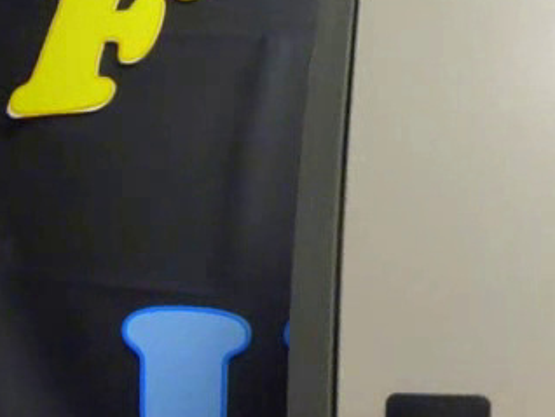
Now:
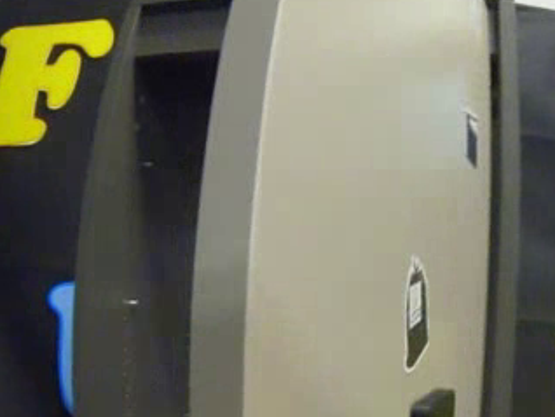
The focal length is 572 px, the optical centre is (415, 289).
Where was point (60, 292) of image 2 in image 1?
[146, 320]
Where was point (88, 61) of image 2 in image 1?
[177, 4]
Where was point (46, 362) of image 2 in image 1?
[118, 413]
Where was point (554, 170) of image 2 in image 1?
out of view
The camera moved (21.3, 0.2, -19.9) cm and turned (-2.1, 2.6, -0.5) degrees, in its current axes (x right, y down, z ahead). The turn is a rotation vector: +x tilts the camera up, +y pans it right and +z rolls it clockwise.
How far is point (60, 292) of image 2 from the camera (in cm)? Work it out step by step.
In image 1: (146, 320)
Lens distortion: too large to triangulate
Estimated depth ≈ 78.0 cm
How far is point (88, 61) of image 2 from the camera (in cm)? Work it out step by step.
In image 1: (177, 4)
Lens distortion: too large to triangulate
Estimated depth ≈ 79.7 cm
